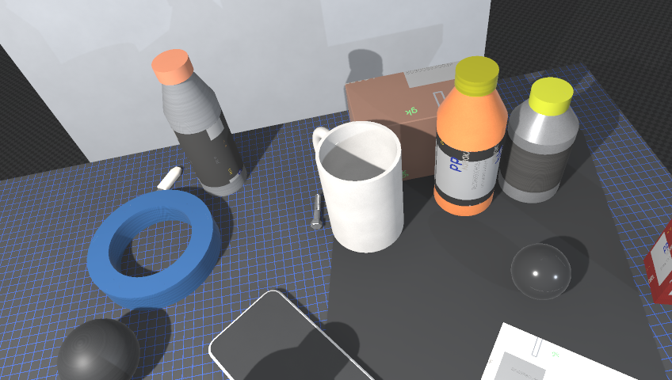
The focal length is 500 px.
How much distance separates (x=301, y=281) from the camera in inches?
16.92

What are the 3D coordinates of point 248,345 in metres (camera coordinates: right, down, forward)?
(-0.068, 0.121, 0.390)

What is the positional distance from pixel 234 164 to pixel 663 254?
0.36 meters

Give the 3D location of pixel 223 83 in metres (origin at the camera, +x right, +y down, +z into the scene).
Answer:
(-0.194, -0.183, 0.860)

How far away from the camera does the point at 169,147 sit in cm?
55.6

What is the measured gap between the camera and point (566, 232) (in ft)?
1.40

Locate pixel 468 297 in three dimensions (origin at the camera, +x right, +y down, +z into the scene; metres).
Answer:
(0.106, 0.086, 0.401)

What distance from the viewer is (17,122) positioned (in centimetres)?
199.3

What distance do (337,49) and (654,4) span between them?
173.0 cm

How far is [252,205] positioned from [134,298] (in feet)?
0.45

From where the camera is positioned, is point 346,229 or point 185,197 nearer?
point 346,229

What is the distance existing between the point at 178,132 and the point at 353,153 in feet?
0.50

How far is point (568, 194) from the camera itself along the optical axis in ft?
1.48

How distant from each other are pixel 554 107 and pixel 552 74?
203 mm

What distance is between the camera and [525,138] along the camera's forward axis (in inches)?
15.66

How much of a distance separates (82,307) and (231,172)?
176mm

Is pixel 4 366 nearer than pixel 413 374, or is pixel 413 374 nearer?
pixel 413 374

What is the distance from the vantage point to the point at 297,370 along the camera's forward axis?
373 millimetres

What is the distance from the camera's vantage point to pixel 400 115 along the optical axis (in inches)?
16.95

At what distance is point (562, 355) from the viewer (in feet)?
1.19

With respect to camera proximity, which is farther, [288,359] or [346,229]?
[346,229]
